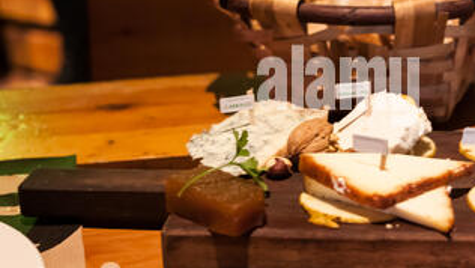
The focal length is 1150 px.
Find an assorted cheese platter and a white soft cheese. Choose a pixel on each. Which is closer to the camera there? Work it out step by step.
Assorted cheese platter: at (358, 201), depth ~ 70.0 cm
White soft cheese: at (259, 133), depth ~ 80.0 cm
Depths: 70.0 < 80.0
Closer to the camera: assorted cheese platter
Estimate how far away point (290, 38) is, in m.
0.828
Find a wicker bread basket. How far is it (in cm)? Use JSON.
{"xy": [399, 24], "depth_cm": 79.5}
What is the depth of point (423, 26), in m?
0.802
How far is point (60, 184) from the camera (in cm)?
75.9
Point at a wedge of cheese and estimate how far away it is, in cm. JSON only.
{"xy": [379, 179], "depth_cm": 70.7}
